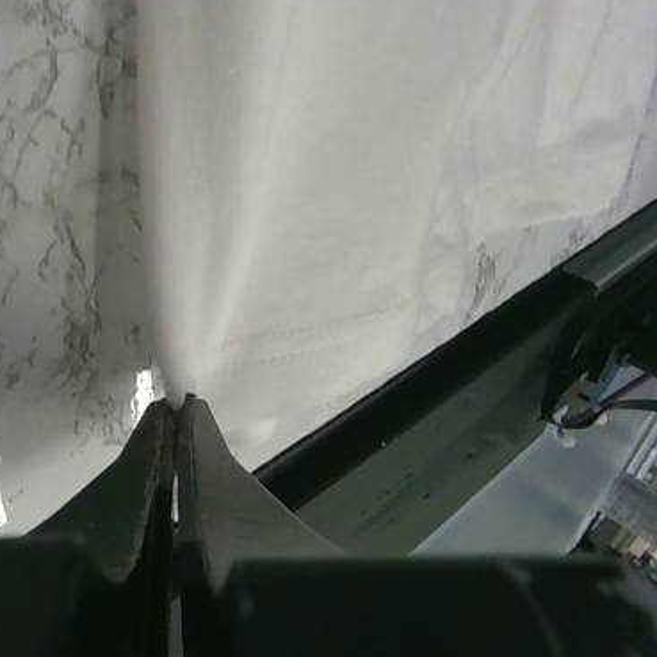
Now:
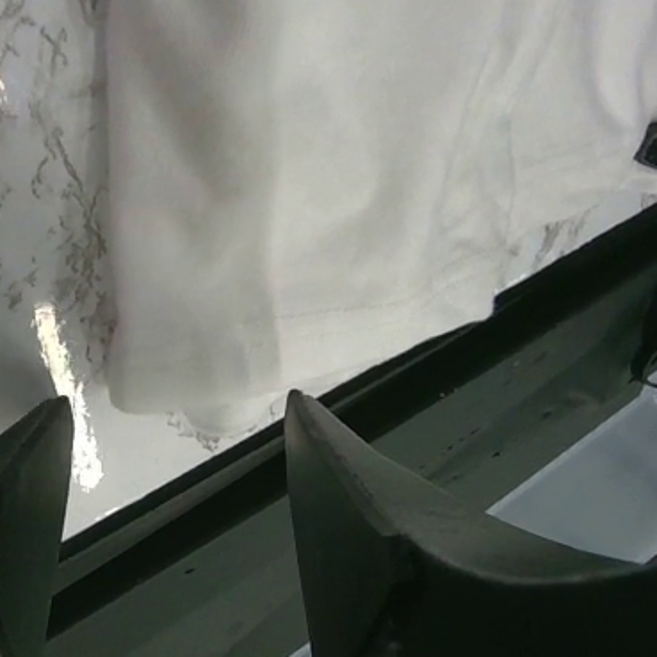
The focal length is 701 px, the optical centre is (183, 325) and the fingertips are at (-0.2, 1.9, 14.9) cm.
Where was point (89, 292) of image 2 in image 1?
[83, 368]
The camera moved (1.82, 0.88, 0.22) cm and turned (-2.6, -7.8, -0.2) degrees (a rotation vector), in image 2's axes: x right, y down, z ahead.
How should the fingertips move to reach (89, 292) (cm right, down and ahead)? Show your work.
In image 1: (83, 368)
Lens distortion: small
Corrected for the turn = (83, 368) rotated by (2.6, 7.8, 0.2) degrees = (179, 336)
Disparity in x = 179 - 89 = 90 px
Pixels from centre = 179 - 183 = -4 px
Depth = (focal length * move right - pixels from centre * move ahead) / disparity = (701 * 1.82 - (-4) * 0.22) / 90 = (1275.82 - (-0.88)) / 90 = 1276.7 / 90 = 14.2 cm
Right of the camera = (x - centre x) * depth / focal length = (89 - 183) * 14.2 / 701 = -1.9 cm
Down from the camera = (y - centre y) * depth / focal length = (292 - 325) * 14.2 / 701 = -0.7 cm
Offset = (right, down, depth) - fingertips = (-1.9, -0.7, 14.2) - (-0.2, 1.9, 14.9) = (-1.7, -2.6, -0.7) cm
Between the fingers? no
